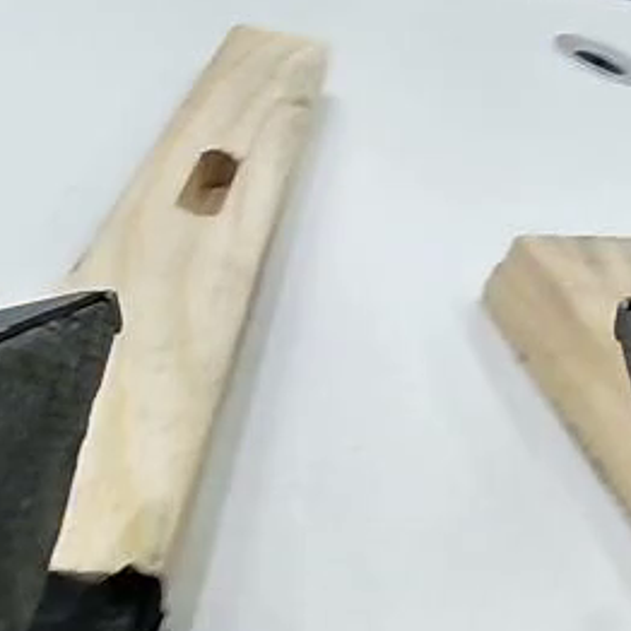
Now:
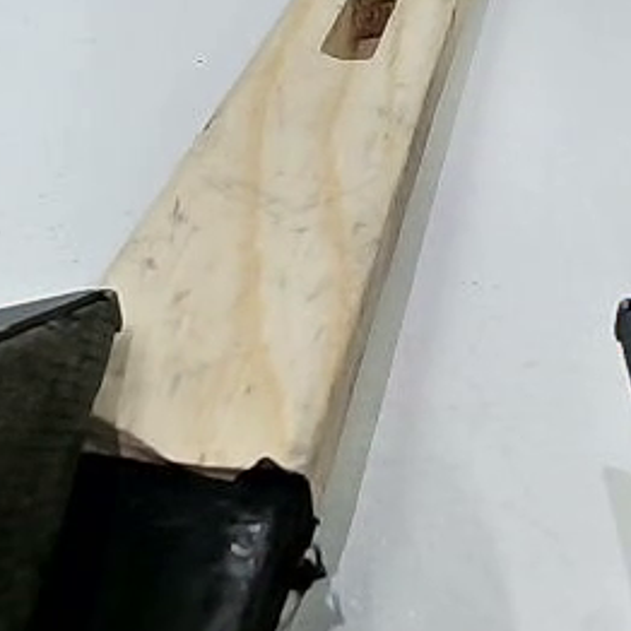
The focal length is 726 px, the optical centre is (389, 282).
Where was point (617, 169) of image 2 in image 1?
[423, 288]
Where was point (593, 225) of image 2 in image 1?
[403, 334]
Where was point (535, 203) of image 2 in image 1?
[359, 317]
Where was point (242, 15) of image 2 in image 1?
[108, 148]
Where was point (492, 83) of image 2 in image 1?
[325, 214]
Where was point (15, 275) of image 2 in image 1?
out of view
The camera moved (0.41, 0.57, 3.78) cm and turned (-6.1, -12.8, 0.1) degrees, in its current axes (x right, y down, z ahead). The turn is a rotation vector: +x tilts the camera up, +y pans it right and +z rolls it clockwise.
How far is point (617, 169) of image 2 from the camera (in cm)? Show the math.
Match in image 1: (423, 288)
Lens distortion: small
With the camera's turn undone = (423, 288) rotated by (6.1, 12.8, -0.1) degrees = (591, 209)
Parallax in y = 209 − 169 = 40 px
Pixels from centre = 209 − 282 = -73 px
Depth = (focal length × move down − pixels from centre × move ahead) ÷ parallax = (726 × 0.57 − (-73) × 3.78) ÷ 40 = (413.82 − (-275.94)) ÷ 40 = 689.76 ÷ 40 = 17.2 cm
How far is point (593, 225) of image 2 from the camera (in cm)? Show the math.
Match in image 1: (403, 334)
Lens distortion: small
With the camera's turn undone = (403, 334) rotated by (6.1, 12.8, -0.1) degrees = (569, 257)
Parallax in y = 257 − 225 = 32 px
Pixels from centre = 257 − 282 = -25 px
Depth = (focal length × move down − pixels from centre × move ahead) ÷ parallax = (726 × 0.57 − (-25) × 3.78) ÷ 32 = (413.82 − (-94.5)) ÷ 32 = 508.32 ÷ 32 = 15.9 cm
